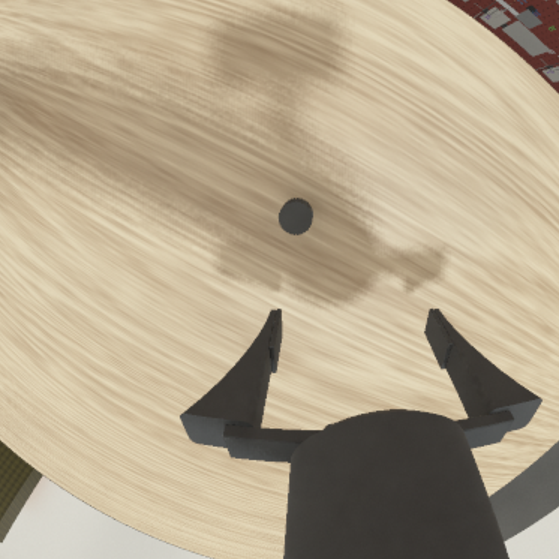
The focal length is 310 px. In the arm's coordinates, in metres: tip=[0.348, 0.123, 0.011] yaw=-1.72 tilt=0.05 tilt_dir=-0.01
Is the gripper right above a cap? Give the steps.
Cap: at (295, 216)
Spot straight below the gripper: (350, 291)
Offset right in the image ≈ -0.034 m
Offset up in the image ≈ 0.054 m
Image right, in the arm's axes = (cos(yaw), sin(yaw)) = (cos(-1.72), sin(-1.72)) = (-0.149, -0.989)
Image up, in the arm's axes = (-sin(yaw), cos(yaw)) = (0.989, -0.149)
Move = offset right × image right + offset up × image up = -0.034 × (-0.149, -0.989) + 0.054 × (0.989, -0.149) = (0.058, 0.026) m
Goal = tip + move = (0.348, 0.123) + (0.058, 0.026) = (0.406, 0.149) m
Length of the move = √(0.058² + 0.026²) = 0.064 m
Lined up (within 0.02 m)? 0.064 ≥ 0.02, so no
